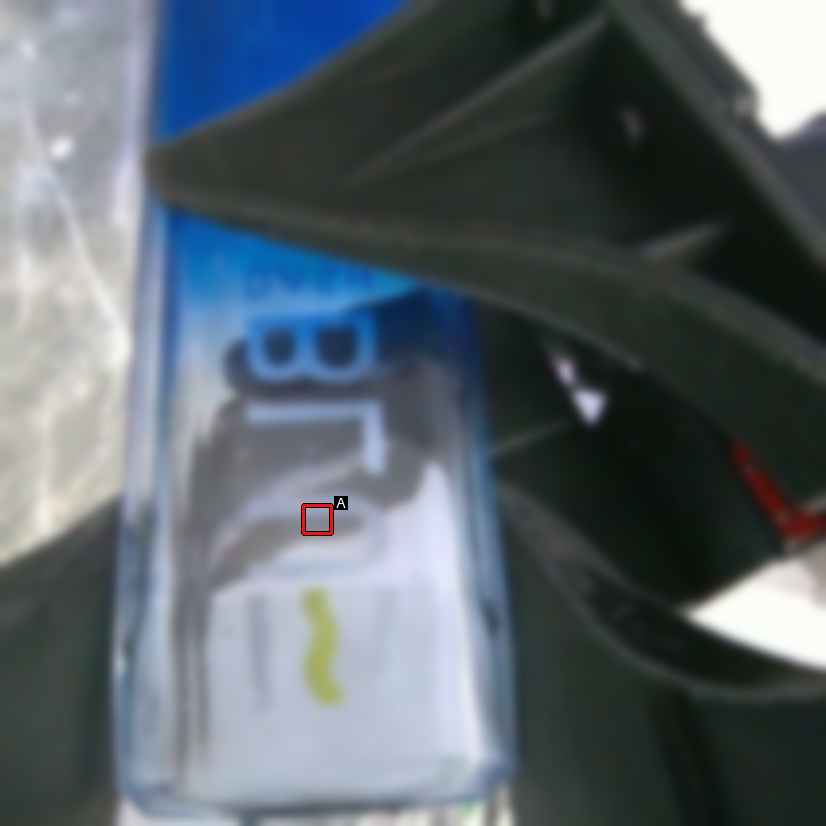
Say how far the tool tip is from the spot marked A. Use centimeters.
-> 3 centimetres.
